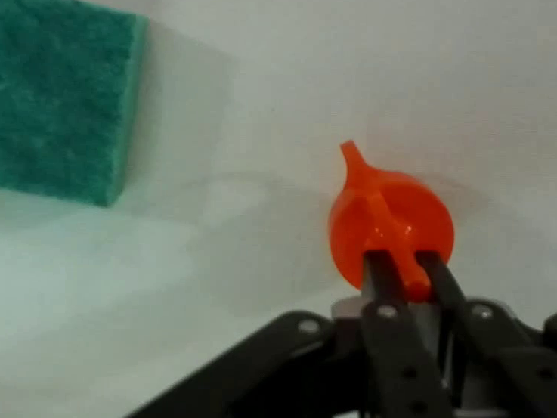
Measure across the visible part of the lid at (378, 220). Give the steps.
Actual size ≈ 4.3 cm
Edges: (331, 209), (453, 238)
Size in the image = sqrt((453 - 331)^2 + (238 - 209)^2) = 125 px
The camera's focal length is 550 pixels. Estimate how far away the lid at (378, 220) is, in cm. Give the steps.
Distance from the camera = focal length * actual size / size in the image = 550 * 4.3 / 125 = 18.9 cm
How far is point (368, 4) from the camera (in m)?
0.189
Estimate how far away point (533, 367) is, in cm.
9.9
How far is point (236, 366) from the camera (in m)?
0.107
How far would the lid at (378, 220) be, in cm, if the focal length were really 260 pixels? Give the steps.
Distance from the camera = focal length * actual size / size in the image = 260 * 4.3 / 125 = 8.9 cm
